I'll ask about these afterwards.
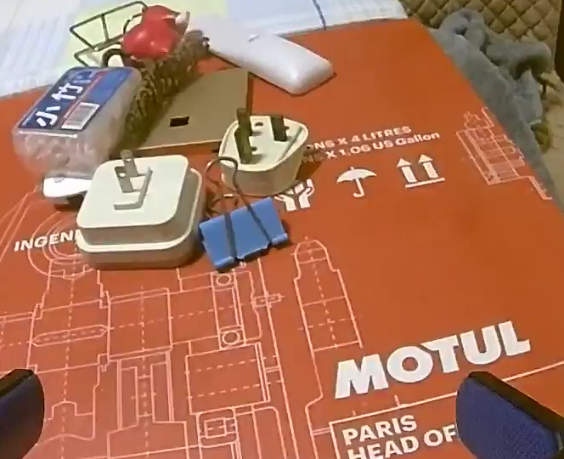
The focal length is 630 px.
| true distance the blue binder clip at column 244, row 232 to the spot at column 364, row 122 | 12.5 cm |
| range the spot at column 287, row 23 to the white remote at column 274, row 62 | 8.6 cm |
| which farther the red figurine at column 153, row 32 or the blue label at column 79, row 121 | the red figurine |
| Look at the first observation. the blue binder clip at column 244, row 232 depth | 32.6 cm |
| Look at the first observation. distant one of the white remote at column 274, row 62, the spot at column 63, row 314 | the white remote at column 274, row 62 |
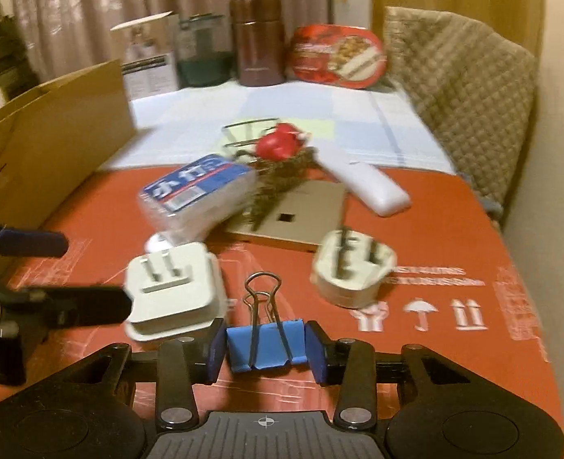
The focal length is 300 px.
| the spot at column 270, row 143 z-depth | 28.7 cm |
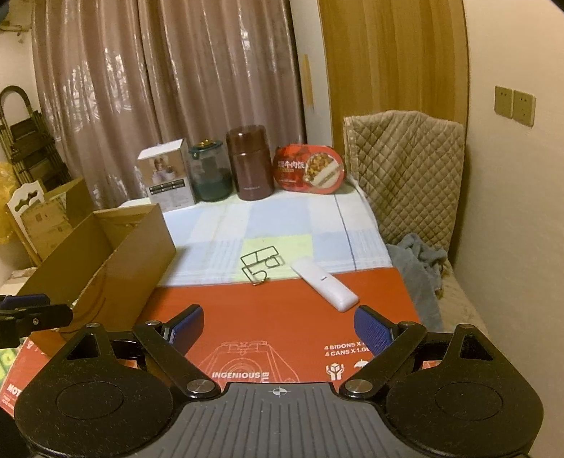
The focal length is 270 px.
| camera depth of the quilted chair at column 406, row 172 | 75.8 cm |
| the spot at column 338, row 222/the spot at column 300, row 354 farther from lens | the spot at column 338, row 222 |
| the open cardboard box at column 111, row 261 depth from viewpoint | 36.4 cm |
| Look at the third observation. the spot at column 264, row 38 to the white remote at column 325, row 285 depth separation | 84.6 cm |
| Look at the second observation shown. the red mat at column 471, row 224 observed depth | 24.6 cm |
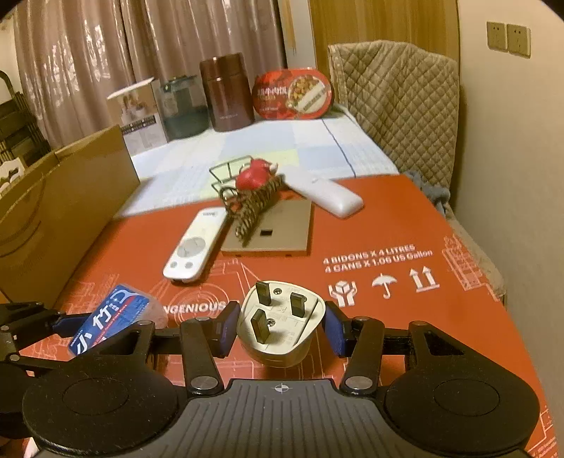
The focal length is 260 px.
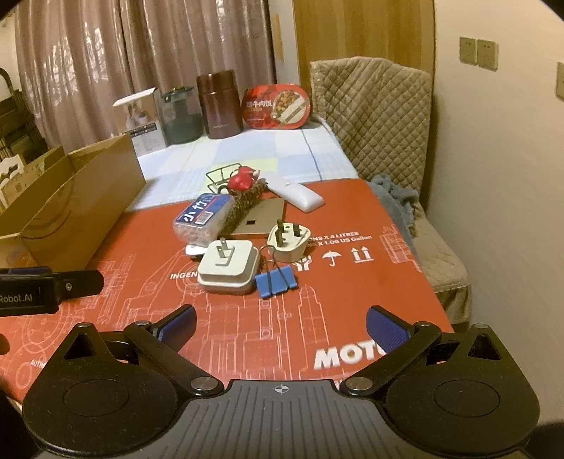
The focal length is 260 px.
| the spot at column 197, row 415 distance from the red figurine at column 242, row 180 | 39.0 cm |
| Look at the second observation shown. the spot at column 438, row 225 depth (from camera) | 24.6 cm |
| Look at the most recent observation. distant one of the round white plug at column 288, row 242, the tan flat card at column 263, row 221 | the tan flat card |
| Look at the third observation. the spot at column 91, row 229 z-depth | 53.3 cm |
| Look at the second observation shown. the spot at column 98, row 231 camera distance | 25.7 cm |
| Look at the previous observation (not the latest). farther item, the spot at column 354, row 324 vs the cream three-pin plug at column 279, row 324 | the cream three-pin plug at column 279, row 324 |
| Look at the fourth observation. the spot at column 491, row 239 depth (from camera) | 65.4 cm |
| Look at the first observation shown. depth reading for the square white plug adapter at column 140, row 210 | 31.8 cm |
